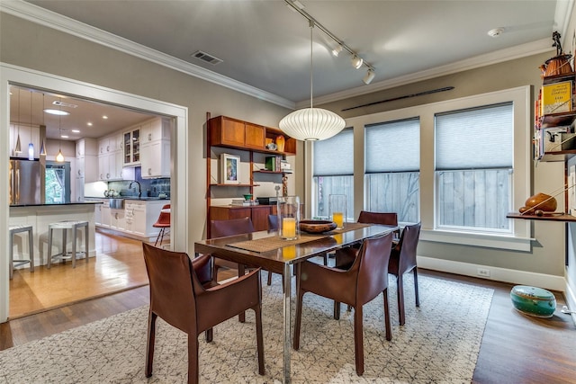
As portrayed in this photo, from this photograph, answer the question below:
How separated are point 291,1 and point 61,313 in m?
3.43

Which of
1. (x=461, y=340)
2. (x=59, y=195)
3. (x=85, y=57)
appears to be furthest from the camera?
(x=59, y=195)

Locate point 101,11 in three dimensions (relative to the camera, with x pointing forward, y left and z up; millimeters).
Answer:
(2520, 1672, 1620)

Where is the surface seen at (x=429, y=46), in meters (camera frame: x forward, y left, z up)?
(3.20, -1.61, 1.66)

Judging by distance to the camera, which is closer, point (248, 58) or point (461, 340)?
point (461, 340)

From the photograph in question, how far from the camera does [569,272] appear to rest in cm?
279

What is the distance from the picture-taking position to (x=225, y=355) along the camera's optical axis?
190 cm

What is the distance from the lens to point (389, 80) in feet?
13.7

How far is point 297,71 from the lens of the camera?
3867mm

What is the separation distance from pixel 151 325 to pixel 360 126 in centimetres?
393

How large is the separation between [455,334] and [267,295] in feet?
5.62

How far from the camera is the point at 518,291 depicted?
257 cm

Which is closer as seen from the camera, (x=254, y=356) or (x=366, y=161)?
(x=254, y=356)

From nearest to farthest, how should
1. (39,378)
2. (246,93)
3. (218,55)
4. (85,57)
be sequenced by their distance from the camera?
1. (39,378)
2. (85,57)
3. (218,55)
4. (246,93)

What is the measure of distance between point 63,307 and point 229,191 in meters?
2.32

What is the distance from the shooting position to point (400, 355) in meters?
1.90

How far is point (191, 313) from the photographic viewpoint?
54.9 inches

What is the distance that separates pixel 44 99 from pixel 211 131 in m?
3.43

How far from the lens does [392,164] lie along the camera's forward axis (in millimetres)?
4285

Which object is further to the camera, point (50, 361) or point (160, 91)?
point (160, 91)

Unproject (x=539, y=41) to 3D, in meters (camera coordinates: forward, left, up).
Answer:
(3.10, -2.77, 1.65)

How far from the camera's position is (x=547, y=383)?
1.64 meters

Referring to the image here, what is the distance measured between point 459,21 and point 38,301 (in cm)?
498
